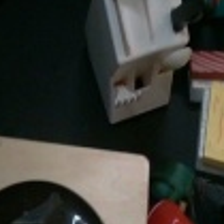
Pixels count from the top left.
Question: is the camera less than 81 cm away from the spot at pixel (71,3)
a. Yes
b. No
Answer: a

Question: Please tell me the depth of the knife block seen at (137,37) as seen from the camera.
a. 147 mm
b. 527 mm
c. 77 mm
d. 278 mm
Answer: d

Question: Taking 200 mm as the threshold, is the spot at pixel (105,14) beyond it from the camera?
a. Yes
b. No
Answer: a

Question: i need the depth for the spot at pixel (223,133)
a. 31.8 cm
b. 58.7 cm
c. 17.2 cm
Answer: a

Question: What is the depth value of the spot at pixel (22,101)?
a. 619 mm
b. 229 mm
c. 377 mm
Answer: c

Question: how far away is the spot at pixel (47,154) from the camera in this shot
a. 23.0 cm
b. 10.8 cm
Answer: a

